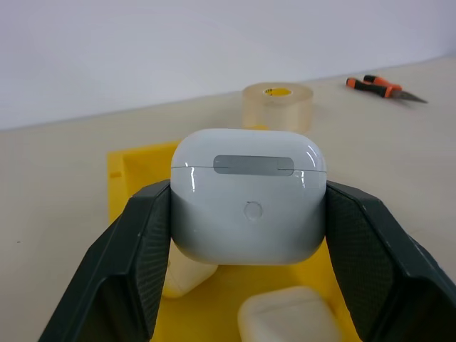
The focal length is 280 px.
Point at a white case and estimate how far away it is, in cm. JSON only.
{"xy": [249, 206], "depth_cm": 8.8}
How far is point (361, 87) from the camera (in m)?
0.589
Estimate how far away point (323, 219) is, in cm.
9.2
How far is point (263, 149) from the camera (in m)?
0.089
